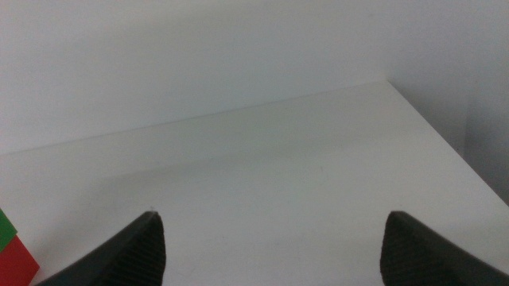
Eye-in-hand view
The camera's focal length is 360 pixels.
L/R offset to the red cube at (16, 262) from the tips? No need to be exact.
left 24 cm
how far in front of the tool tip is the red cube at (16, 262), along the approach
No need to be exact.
about 18 cm
